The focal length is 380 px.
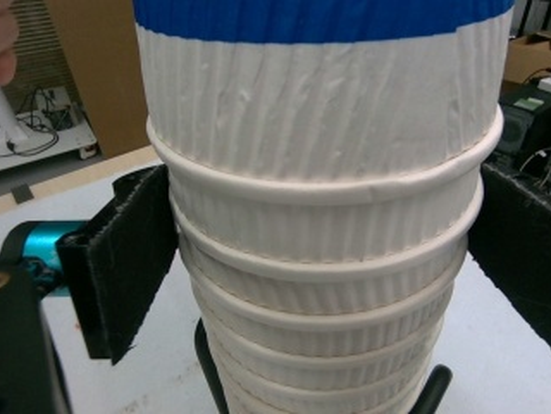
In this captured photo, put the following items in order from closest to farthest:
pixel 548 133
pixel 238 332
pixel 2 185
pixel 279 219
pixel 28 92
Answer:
pixel 279 219, pixel 238 332, pixel 548 133, pixel 2 185, pixel 28 92

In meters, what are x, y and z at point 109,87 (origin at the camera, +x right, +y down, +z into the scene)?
(-0.731, -0.528, 1.674)

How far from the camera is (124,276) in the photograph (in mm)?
78

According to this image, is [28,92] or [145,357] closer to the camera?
[145,357]

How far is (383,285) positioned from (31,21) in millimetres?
2257

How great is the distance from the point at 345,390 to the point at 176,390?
211 millimetres

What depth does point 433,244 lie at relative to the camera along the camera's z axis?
6.6cm

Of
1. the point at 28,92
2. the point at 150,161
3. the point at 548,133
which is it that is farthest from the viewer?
the point at 28,92

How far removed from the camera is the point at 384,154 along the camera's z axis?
0.05 meters

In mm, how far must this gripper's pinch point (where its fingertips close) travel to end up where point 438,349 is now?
216

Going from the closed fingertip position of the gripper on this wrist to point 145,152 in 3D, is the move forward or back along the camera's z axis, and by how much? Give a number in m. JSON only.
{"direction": "forward", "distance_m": 0.456}

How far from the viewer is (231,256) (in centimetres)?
6.8

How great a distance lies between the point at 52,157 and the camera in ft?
6.19

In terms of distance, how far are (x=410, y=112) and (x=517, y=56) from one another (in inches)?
110.71

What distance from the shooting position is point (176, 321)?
0.31 meters

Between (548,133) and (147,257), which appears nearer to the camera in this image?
(147,257)

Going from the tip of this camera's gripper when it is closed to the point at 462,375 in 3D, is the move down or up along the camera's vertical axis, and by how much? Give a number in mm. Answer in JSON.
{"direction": "down", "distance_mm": 111}

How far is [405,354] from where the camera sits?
0.286 feet

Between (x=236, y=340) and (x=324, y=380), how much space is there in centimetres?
2.2

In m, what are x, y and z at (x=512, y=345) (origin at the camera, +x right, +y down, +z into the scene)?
(0.175, 0.103, 0.268)

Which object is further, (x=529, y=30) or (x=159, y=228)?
(x=529, y=30)

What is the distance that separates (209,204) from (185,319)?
268 millimetres

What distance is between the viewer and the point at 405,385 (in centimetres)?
9.6

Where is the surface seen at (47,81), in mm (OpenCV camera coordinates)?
(-1171, -642, 1959)

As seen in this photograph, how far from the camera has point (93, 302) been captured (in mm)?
70

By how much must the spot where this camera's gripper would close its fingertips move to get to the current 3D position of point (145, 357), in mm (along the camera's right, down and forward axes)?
(-111, 107, 172)

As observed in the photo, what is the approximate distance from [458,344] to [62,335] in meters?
0.31
